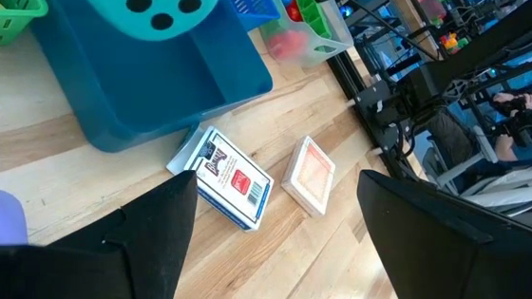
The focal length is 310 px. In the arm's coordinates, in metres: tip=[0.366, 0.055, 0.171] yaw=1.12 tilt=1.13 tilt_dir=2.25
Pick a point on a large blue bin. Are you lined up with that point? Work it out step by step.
Large blue bin: at (145, 86)
Going straight down, the gripper lands at: (101, 263)
Error right in the image ~ -0.005 m, after correcting for the viewing angle (in raw pixels, the point is right of the landing spot)
Error up in the image ~ 0.163 m
Image right, in the arm's axes = (cos(yaw), sin(yaw)) = (cos(1.12), sin(1.12)) = (0.436, 0.900)
Image up, in the arm's axes = (-sin(yaw), cos(yaw)) = (-0.900, 0.436)
Move = error right * image right + error up * image up = -0.005 * (0.436, 0.900) + 0.163 * (-0.900, 0.436) = (-0.149, 0.067) m
Target = tip + move = (0.366, 0.055) + (-0.149, 0.067) = (0.217, 0.122) m
Length of the move = sqrt((-0.149)**2 + 0.067**2) = 0.163 m
Lined up (within 0.02 m)? 0.163 >= 0.02, so no
